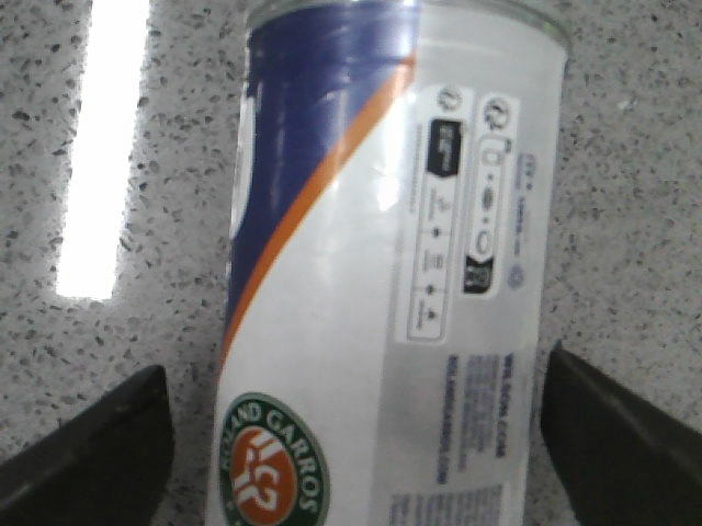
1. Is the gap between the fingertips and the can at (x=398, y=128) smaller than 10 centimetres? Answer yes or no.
yes
